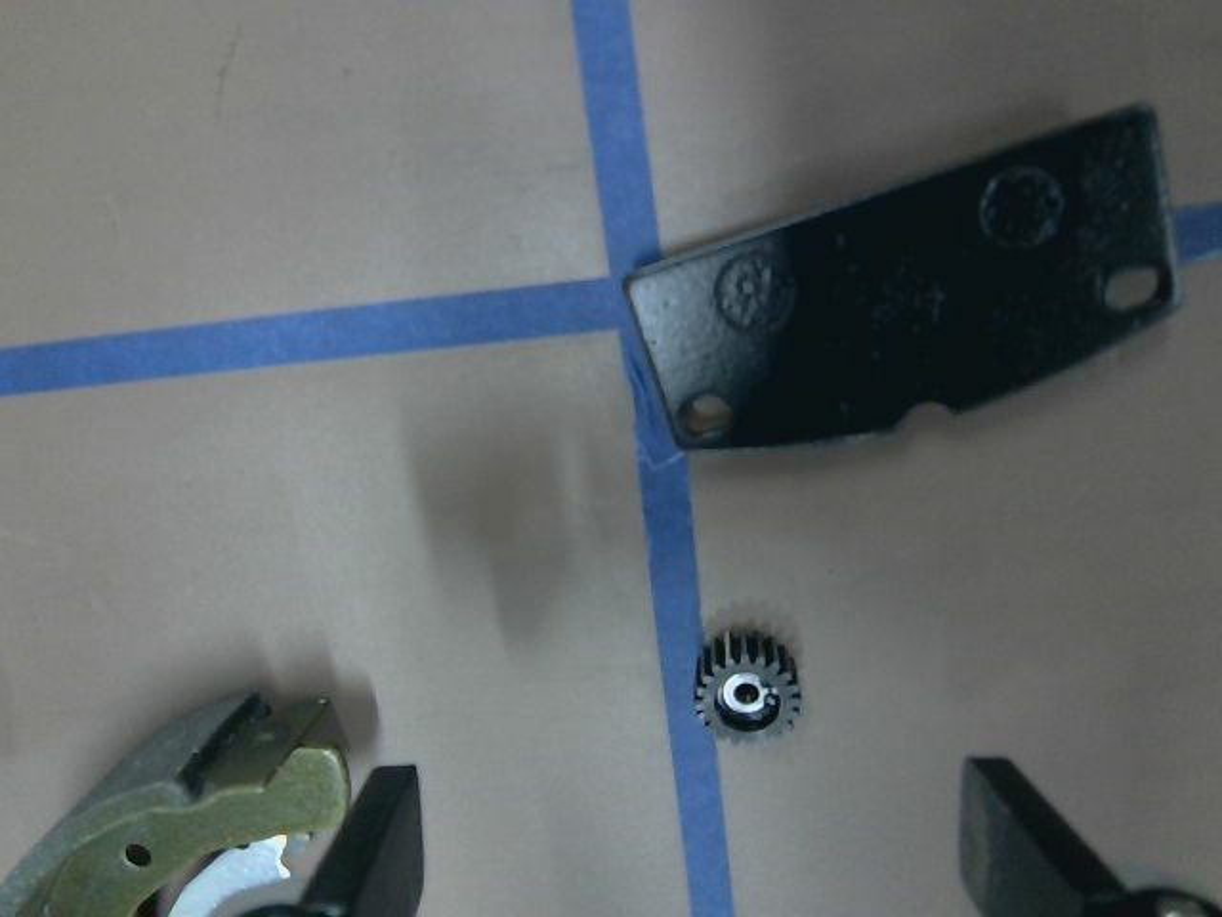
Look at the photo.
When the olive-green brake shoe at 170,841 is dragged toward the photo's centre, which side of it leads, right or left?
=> Right.
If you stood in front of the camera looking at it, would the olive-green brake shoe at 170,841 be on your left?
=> No.
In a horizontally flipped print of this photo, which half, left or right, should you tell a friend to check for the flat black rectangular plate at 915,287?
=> Left.
